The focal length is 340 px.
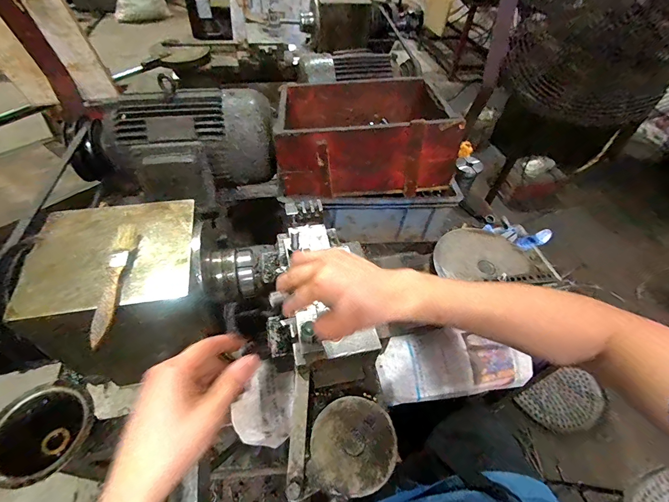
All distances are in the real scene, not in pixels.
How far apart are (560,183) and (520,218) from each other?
0.974 ft

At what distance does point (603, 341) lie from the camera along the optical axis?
0.301 metres

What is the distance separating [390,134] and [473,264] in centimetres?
27.7

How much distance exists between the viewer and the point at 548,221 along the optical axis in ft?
6.923

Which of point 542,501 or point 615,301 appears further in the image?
point 615,301

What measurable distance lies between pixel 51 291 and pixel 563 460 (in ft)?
5.039

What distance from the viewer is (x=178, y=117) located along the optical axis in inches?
23.96

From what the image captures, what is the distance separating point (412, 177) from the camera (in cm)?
67.9

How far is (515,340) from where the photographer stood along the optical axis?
32.5cm

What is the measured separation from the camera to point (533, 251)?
76.9 cm

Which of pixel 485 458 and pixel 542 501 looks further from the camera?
pixel 485 458

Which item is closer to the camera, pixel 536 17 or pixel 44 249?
pixel 44 249

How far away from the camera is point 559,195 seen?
212.6 centimetres

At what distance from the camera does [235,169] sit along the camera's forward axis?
0.647 metres

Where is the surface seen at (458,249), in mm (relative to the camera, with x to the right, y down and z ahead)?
(231, -3, 624)

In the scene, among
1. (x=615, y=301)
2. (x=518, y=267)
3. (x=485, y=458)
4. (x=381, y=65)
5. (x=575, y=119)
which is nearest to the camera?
(x=485, y=458)

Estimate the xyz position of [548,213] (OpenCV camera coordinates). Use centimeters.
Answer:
(132.2, -23.4, 207.1)

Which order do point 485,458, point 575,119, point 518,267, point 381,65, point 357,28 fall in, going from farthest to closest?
point 575,119, point 357,28, point 381,65, point 518,267, point 485,458

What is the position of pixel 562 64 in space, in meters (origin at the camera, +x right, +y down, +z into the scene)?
(1.310, -1.071, 1.927)

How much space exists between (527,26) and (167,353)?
9.181ft

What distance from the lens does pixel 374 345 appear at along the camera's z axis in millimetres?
436

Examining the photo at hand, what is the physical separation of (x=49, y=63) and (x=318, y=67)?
591mm

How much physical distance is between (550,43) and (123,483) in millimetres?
2760
